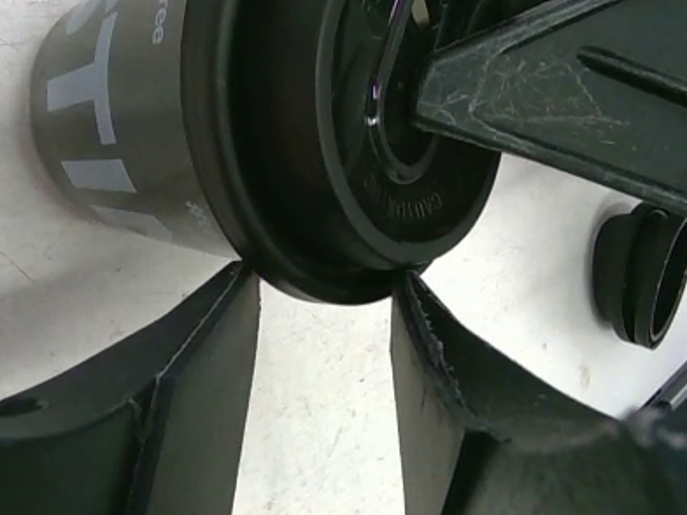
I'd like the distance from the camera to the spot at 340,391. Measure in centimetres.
28.0 centimeters
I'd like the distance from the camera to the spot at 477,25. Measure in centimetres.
14.3 centimeters
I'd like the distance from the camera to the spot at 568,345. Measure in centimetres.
40.6 centimeters
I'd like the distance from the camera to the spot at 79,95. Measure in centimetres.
14.9 centimeters
